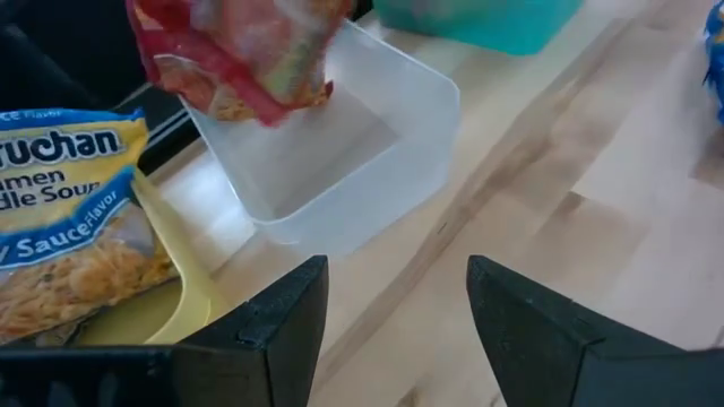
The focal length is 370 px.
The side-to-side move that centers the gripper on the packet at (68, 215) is 17 cm left.
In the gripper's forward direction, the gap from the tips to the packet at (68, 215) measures 9 cm.
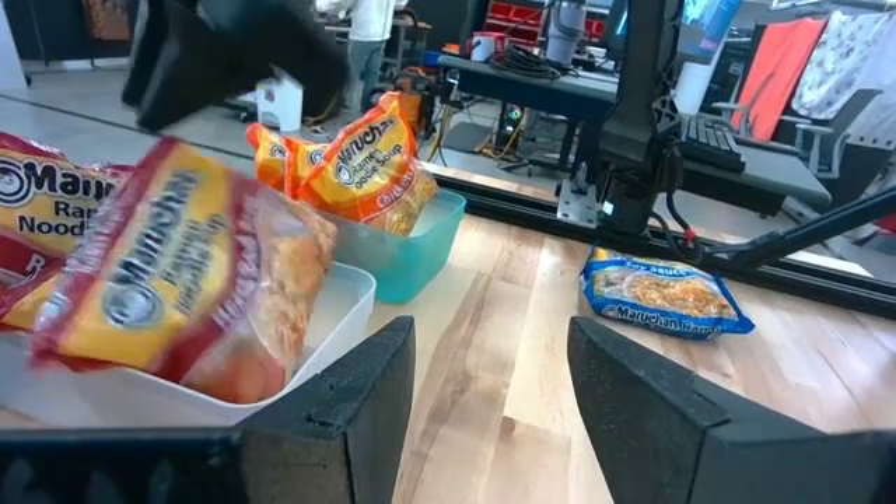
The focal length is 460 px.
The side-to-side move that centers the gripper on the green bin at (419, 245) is 4 cm left.
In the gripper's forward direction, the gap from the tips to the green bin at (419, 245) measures 24 cm.
